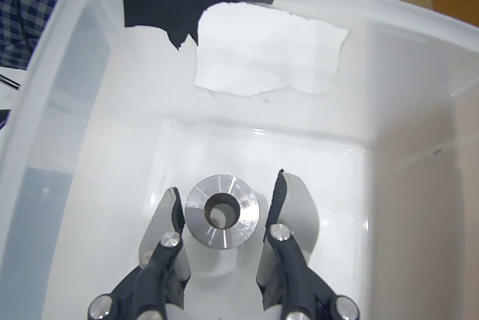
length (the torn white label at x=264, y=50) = 7.0 centimeters.
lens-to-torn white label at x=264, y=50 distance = 9.5 centimeters.
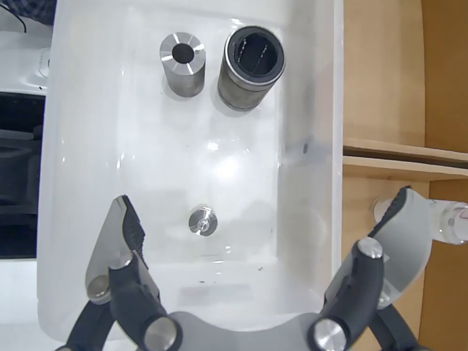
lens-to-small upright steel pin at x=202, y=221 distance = 19.5 centimeters.
